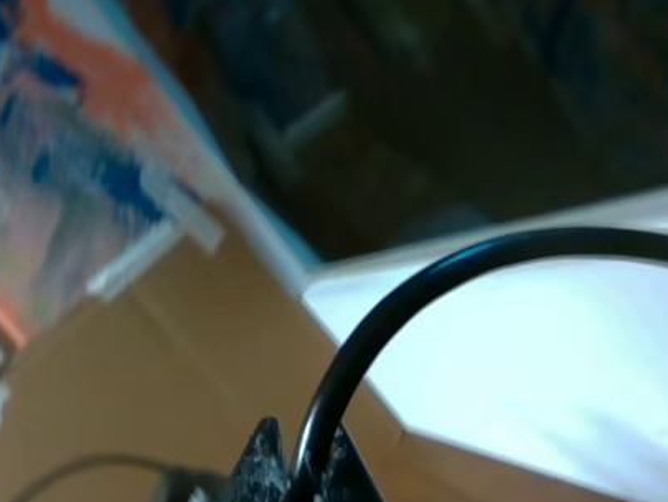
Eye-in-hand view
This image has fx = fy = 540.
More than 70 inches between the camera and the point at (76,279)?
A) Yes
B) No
B)
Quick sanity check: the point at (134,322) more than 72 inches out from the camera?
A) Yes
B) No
B)
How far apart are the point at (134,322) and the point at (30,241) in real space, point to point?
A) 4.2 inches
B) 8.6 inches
B)
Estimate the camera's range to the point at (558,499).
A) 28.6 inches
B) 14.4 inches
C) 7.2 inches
A)
